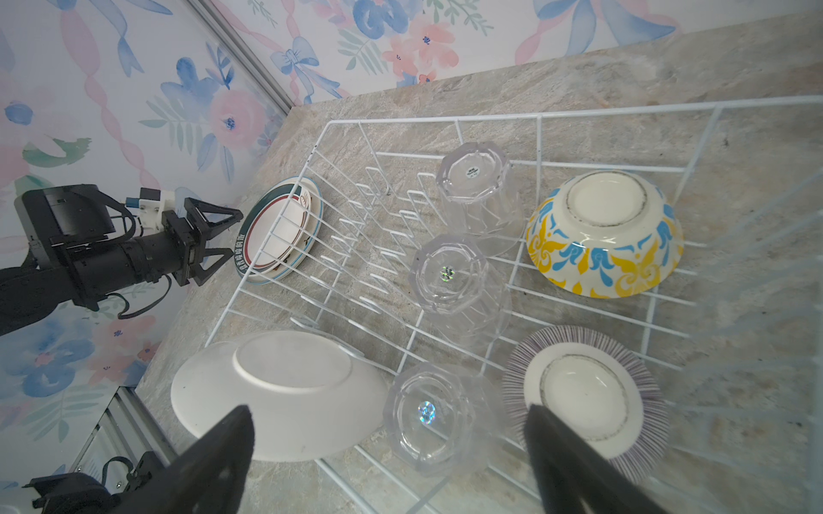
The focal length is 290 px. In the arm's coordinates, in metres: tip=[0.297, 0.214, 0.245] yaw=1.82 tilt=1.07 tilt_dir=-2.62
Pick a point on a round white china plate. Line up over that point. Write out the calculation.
Round white china plate: at (313, 393)
Spot straight below the gripper: (469, 431)
Error right in the picture: about -0.126 m
Error up in the picture: about 0.029 m
Picture right, in the arm's axes = (cos(yaw), sin(yaw)) = (cos(1.82), sin(1.82)) = (-0.247, 0.969)
Picture up, in the arm's axes = (-sin(yaw), cos(yaw)) = (-0.969, -0.247)
Move = error right * picture right + error up * picture up = -0.126 * (-0.247, 0.969) + 0.029 * (-0.969, -0.247) = (0.003, -0.129) m
New position = tip + move = (0.297, 0.214) + (0.003, -0.129) = (0.300, 0.085) m
Length of the move = sqrt(0.003^2 + (-0.129)^2) = 0.129 m
Already lined up (within 0.02 m)? 0.129 >= 0.02, so no
